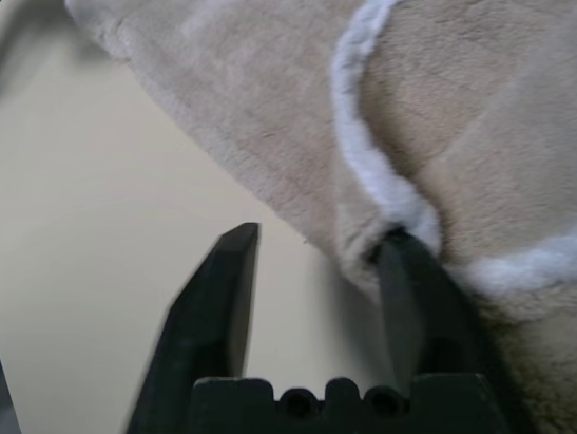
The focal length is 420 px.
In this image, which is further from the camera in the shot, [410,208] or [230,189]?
[230,189]

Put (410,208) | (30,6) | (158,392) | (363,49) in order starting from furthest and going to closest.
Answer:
1. (30,6)
2. (363,49)
3. (410,208)
4. (158,392)

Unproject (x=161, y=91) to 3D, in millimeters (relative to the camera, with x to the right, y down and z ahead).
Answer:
(-70, -70, 223)

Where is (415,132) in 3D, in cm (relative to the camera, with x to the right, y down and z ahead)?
(4.6, -3.1, 15.1)

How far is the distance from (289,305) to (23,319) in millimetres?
168

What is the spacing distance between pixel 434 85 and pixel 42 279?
22.8cm

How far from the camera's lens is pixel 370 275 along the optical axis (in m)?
0.128

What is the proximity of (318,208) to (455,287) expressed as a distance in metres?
0.074

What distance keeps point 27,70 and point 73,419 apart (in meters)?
0.272

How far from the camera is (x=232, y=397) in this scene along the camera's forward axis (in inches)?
2.56

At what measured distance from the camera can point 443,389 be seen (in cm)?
6.7

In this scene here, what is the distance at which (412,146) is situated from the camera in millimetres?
151

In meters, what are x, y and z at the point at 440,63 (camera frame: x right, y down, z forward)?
(0.056, -0.057, 0.152)

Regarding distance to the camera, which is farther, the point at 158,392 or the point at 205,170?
the point at 205,170

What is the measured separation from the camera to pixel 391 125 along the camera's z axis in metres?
0.155

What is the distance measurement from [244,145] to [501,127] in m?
0.102

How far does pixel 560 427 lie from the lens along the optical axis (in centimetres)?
11.4

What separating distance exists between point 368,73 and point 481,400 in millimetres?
129

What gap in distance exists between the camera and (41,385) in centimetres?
20.8

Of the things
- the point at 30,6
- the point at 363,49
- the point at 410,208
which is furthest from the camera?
the point at 30,6

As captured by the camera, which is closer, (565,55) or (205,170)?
(565,55)

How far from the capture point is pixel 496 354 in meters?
0.078

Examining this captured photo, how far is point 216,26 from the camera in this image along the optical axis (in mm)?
213
